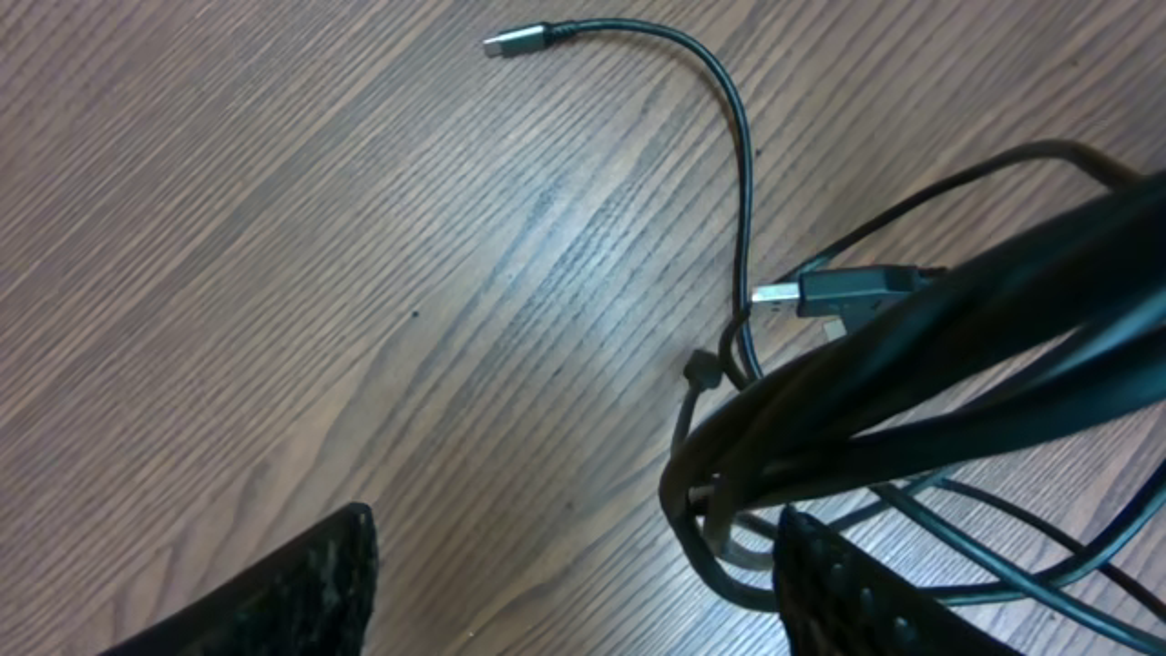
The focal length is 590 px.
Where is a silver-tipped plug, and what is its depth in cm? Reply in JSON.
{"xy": [520, 39], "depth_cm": 27.8}
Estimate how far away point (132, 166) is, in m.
0.270
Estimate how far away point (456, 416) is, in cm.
27.2
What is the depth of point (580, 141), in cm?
27.9
